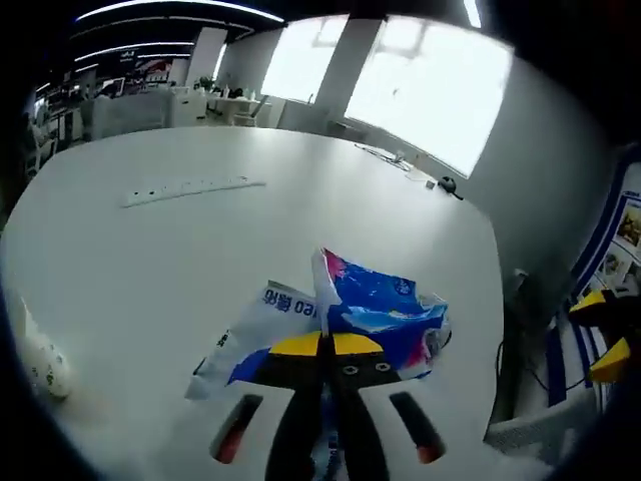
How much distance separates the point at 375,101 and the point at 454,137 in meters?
1.102

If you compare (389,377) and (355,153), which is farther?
(355,153)

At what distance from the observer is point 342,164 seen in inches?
30.51

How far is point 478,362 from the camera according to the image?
21.5 cm

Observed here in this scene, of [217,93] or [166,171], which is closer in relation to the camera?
[166,171]

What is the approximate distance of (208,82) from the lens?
7.347ft

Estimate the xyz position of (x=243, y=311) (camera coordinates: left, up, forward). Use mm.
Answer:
(82, -71, 188)

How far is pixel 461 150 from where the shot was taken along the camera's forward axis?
1771mm

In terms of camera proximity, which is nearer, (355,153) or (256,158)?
(256,158)

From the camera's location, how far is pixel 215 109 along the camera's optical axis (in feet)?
12.433

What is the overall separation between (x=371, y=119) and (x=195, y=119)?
2386 millimetres

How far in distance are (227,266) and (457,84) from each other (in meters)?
2.679

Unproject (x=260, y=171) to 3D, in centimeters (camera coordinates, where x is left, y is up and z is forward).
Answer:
(16.1, 16.3, 47.7)

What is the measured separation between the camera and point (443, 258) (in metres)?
0.437

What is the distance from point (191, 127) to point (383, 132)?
218.5cm

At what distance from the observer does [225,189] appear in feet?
1.184

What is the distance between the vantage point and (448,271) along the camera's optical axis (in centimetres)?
39.7

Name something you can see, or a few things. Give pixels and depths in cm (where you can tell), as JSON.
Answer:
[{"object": "bench", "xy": [150, 241], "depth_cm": 20.5}, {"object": "paper cup", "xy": [35, 361]}, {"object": "blue tissue pack", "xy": [386, 312], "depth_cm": 13.4}]
